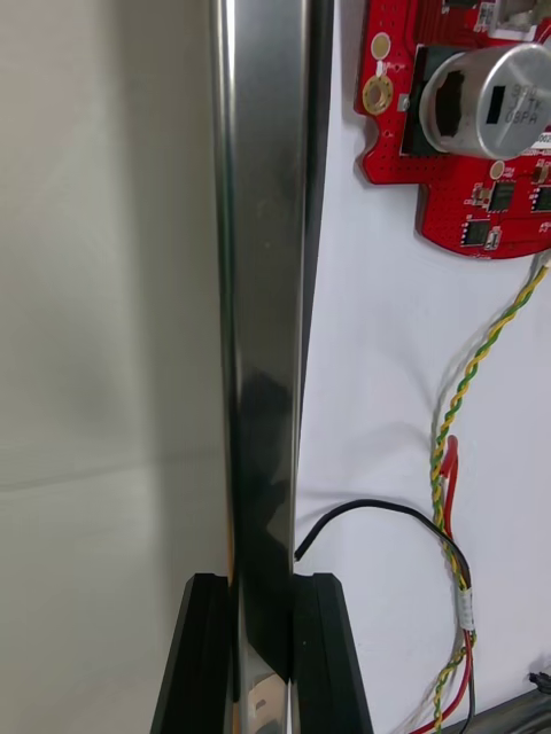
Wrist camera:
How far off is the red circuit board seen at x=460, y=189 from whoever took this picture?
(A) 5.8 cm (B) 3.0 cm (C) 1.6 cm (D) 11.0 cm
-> (D)
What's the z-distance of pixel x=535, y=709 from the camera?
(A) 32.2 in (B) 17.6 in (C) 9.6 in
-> (C)
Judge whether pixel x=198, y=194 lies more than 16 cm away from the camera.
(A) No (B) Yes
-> (A)
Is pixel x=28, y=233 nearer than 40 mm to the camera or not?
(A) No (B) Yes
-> (A)
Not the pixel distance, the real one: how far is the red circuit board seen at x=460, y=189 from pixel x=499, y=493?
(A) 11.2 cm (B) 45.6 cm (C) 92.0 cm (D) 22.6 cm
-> (A)
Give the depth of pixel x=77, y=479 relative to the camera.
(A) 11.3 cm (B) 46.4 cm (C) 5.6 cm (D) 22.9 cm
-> (A)
